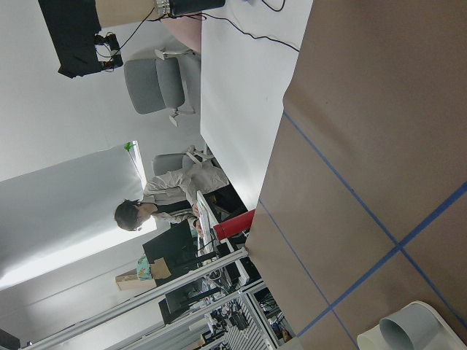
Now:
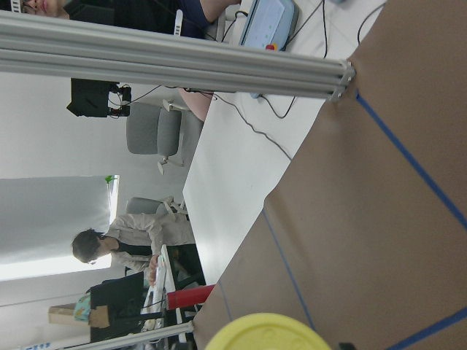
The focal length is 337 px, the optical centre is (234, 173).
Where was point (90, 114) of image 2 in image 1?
[83, 73]
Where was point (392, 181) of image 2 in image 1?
[418, 14]
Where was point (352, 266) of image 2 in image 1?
[391, 128]
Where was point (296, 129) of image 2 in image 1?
[298, 15]
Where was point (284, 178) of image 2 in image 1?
[298, 66]
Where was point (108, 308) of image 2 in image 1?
[165, 260]
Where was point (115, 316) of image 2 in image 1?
[173, 264]
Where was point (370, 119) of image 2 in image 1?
out of view
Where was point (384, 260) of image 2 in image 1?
[426, 107]
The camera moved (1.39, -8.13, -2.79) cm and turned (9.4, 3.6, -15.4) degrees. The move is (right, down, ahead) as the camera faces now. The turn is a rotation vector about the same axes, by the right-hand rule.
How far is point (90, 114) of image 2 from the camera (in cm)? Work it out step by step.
Match in image 1: (83, 73)
Lens distortion: small
With the camera's turn undone = (83, 73) rotated by (-9.4, -3.6, 15.4) degrees = (89, 90)
Disparity in y = 90 - 114 = -24 px
Pixels from centre = 90 - 173 = -83 px
Depth = (focal length × move down - pixels from centre × move ahead) / disparity = (337 × (-8.13) - (-83) × (-2.79)) / (-24) = (-2739.81 - 231.57) / (-24) = -2971.38 / (-24) = 123.8 cm
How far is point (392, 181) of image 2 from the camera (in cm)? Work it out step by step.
Match in image 1: (418, 14)
Lens distortion: small
With the camera's turn undone = (418, 14) rotated by (-9.4, -3.6, 15.4) degrees = (409, 127)
Disparity in y = 127 - 181 = -54 px
Pixels from centre = 127 - 173 = -46 px
Depth = (focal length × move down - pixels from centre × move ahead) / disparity = (337 × (-8.13) - (-46) × (-2.79)) / (-54) = (-2739.81 - 128.34) / (-54) = -2868.15 / (-54) = 53.1 cm
